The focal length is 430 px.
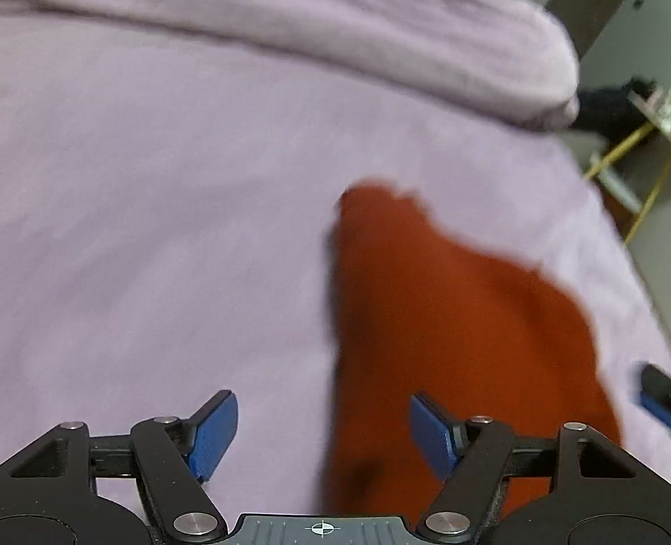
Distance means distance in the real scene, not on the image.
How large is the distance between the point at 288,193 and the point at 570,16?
10.957 feet

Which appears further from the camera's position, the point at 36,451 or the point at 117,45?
the point at 117,45

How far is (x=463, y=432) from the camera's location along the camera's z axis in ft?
0.33

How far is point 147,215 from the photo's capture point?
0.918 feet

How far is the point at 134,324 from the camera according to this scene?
224 millimetres

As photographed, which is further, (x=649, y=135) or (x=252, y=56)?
(x=649, y=135)

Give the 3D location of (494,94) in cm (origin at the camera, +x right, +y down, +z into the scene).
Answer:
(27.0, -30.4, 64.5)

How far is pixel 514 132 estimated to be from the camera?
703mm

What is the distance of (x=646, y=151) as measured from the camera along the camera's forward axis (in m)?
1.70

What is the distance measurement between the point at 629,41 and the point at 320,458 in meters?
2.96

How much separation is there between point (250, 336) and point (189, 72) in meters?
0.34

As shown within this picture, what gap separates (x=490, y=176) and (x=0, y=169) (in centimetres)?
54.1

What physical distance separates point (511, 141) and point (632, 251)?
1.58 metres

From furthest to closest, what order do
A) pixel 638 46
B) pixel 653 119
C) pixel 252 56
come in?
pixel 638 46 → pixel 653 119 → pixel 252 56

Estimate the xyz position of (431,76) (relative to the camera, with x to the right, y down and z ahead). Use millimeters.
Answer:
(150, -305, 601)

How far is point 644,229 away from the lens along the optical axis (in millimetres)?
1700

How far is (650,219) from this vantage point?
5.508ft

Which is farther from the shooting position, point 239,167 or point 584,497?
point 239,167

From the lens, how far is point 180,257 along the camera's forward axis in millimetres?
267

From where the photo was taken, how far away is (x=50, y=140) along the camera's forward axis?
28.7 centimetres

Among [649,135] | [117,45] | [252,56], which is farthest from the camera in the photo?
[649,135]

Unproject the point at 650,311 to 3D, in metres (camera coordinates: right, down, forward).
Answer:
(0.478, 0.050, 0.516)

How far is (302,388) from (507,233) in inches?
12.58
